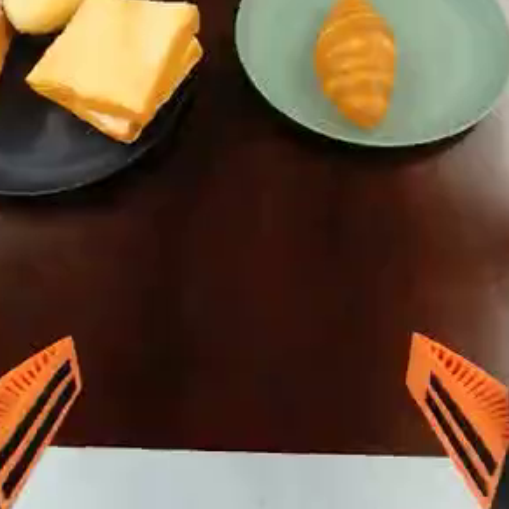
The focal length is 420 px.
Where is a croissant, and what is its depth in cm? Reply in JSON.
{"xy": [357, 60], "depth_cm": 34.3}
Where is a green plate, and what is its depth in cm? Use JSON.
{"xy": [464, 37], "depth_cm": 39.3}
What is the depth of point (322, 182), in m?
0.347
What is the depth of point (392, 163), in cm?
35.3
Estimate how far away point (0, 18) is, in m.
0.368
